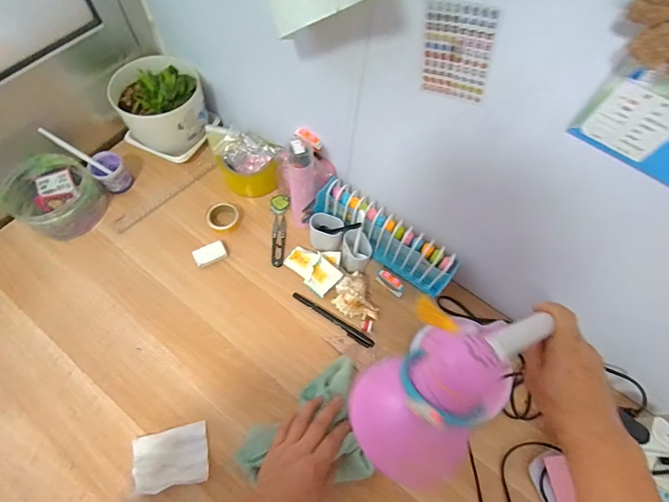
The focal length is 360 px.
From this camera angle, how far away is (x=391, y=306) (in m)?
0.556

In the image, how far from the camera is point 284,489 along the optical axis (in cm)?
39.5

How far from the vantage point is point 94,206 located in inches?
22.89

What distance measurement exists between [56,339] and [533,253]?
70.7cm

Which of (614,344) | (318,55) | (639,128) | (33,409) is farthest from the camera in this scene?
(614,344)

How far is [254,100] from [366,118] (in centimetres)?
24.9

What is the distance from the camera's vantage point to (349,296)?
1.711 feet

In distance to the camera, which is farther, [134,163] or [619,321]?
[134,163]

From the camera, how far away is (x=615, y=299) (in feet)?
1.669

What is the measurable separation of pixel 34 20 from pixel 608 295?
44.33 inches

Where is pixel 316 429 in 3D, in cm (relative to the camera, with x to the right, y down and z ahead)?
(-2.2, 21.7, 43.9)

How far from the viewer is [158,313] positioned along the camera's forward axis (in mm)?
534

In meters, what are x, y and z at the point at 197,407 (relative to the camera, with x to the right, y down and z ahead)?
(-0.184, 0.211, 0.484)

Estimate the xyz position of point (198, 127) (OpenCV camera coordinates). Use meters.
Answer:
(-0.232, -0.210, 0.613)

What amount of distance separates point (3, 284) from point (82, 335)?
16.0 cm

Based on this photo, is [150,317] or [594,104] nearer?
[594,104]

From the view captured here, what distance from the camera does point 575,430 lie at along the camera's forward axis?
316 millimetres

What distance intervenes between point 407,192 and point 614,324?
0.354 metres

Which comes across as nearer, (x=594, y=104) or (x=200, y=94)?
(x=594, y=104)

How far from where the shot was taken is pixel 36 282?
552mm

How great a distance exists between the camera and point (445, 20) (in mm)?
299

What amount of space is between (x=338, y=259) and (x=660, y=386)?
0.477 m

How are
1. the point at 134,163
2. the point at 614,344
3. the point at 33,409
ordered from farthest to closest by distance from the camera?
1. the point at 134,163
2. the point at 614,344
3. the point at 33,409
